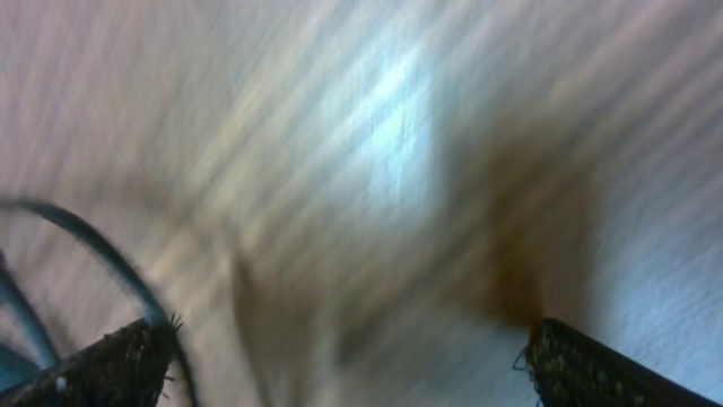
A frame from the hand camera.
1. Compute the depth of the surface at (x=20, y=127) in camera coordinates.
13.7 cm
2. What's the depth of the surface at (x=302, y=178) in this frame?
10.8 cm
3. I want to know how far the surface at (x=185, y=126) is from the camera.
11.6 cm
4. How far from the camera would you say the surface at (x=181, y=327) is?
13.2 cm
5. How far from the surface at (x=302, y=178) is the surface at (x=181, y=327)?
7.5 cm
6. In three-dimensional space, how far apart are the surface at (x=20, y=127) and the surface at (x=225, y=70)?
9.3 cm
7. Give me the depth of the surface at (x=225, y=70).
10.8 cm
